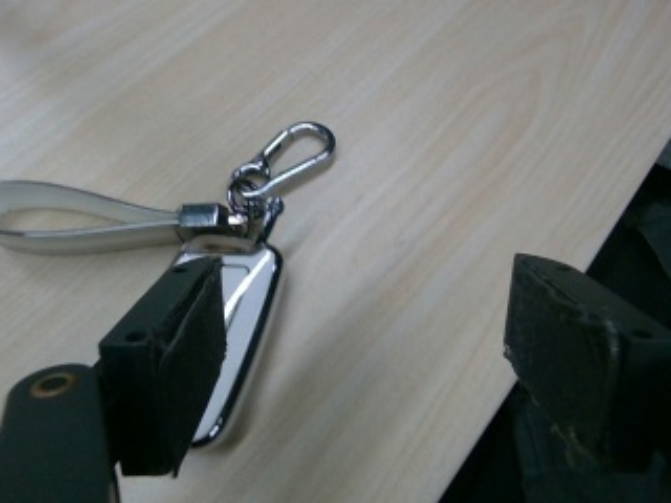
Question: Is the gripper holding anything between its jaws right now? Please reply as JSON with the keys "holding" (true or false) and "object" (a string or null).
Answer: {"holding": false, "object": null}

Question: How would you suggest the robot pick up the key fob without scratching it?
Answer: Grip it gently by its two long side edges and lift it slowly, letting the attached strap and clip hang freely.

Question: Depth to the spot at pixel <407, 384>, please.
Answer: It's about 5.8 inches away.

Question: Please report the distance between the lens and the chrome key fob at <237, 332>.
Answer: It's about 5.4 inches away.

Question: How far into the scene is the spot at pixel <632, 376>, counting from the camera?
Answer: I'd say 2.6 inches.

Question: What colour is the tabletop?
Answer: The tabletop is a light beige wood colour.

